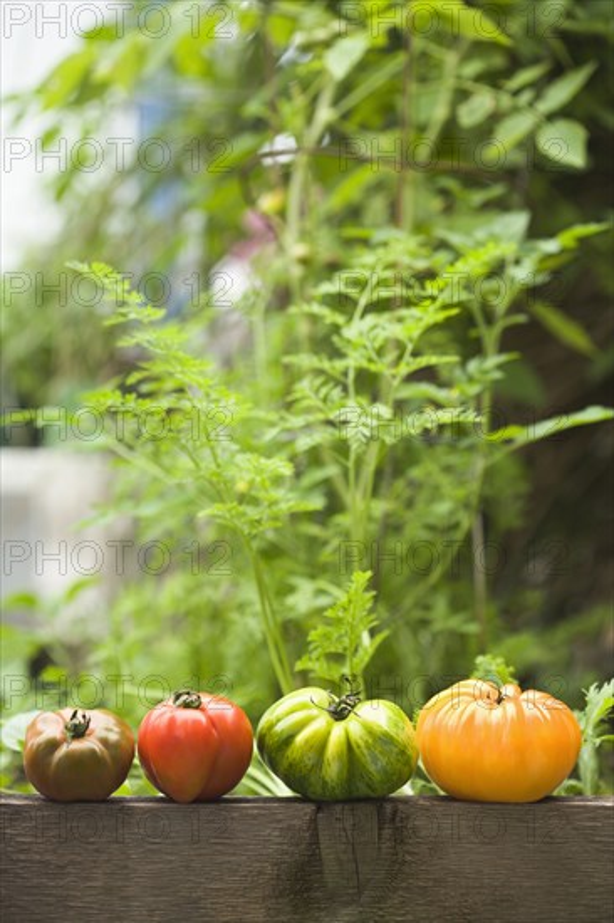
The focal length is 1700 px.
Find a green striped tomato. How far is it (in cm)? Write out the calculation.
Location: (338, 745)
Edge pixels: (257, 734), (416, 757)
Size in pixels = √((416 − 257)² + (757 − 734)²) = 161 px
Real size ≈ 9.7 cm
Distance = focal length × real size / size in pixels = 1700 × 9.7 / 161 = 102.4 cm
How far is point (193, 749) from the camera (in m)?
1.024
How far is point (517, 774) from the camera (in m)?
1.012
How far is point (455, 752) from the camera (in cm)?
102.1
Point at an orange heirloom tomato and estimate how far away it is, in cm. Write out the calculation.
Location: (497, 742)
Edge pixels: (418, 735), (579, 749)
Size in pixels = √((579 − 418)² + (749 − 735)²) = 162 px
Real size ≈ 9.7 cm
Distance = focal length × real size / size in pixels = 1700 × 9.7 / 162 = 101.8 cm
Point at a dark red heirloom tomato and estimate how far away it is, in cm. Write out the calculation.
Location: (195, 745)
Edge pixels: (140, 759), (252, 732)
Size in pixels = √((252 − 140)² + (759 − 732)²) = 115 px
Real size ≈ 7.0 cm
Distance = focal length × real size / size in pixels = 1700 × 7.0 / 115 = 103.5 cm
